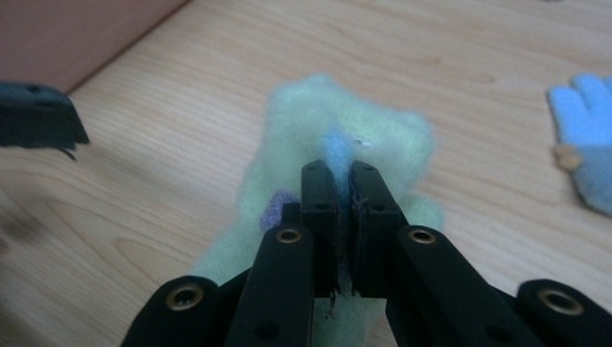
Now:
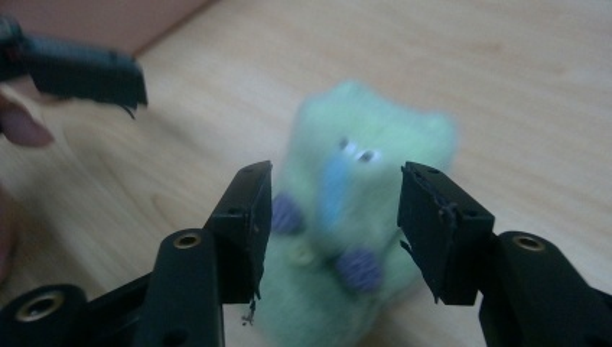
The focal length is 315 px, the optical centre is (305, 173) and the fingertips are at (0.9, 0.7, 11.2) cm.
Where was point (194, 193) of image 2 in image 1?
[161, 232]
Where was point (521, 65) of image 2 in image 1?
[458, 77]
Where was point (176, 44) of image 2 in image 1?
[120, 73]
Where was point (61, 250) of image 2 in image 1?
[10, 318]
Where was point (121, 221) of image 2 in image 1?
[81, 274]
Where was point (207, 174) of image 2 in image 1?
[173, 210]
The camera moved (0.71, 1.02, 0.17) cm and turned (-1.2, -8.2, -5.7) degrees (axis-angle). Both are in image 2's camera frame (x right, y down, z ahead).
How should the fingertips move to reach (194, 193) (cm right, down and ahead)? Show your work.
Same point in image 1: (161, 232)
Lens distortion: small
Corrected for the turn = (161, 232) rotated by (1.2, 8.2, 5.7) degrees = (208, 211)
Disparity in y = 211 - 193 = 18 px
Pixels from centre = 211 - 173 = 38 px
Depth = (focal length * move down - pixels from centre * move ahead) / disparity = (315 * 1.02 - 38 * 0.17) / 18 = (321.3 - 6.46) / 18 = 314.84 / 18 = 17.5 cm
Right of the camera = (x - centre x) * depth / focal length = (194 - 305) * 17.5 / 315 = -6.2 cm
Down from the camera = (y - centre y) * depth / focal length = (193 - 173) * 17.5 / 315 = 1.1 cm
Offset = (right, down, depth) - fingertips = (-6.2, 1.1, 17.5) - (0.9, 0.7, 11.2) = (-7.1, 0.4, 6.3) cm
Between the fingers? no
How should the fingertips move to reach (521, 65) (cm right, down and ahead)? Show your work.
Same point in image 1: (458, 77)
Lens distortion: small
Corrected for the turn = (458, 77) rotated by (1.2, 8.2, 5.7) degrees = (530, 80)
Disparity in y = 80 - 65 = 15 px
Pixels from centre = 80 - 173 = -93 px
Depth = (focal length * move down - pixels from centre * move ahead) / disparity = (315 * 1.02 - (-93) * 0.17) / 15 = (321.3 - (-15.81)) / 15 = 337.11 / 15 = 22.5 cm
Right of the camera: about 15.6 cm
Down from the camera: about -7.8 cm
Offset = (right, down, depth) - fingertips = (15.6, -7.8, 22.5) - (0.9, 0.7, 11.2) = (14.7, -8.5, 11.3) cm
Between the fingers? no
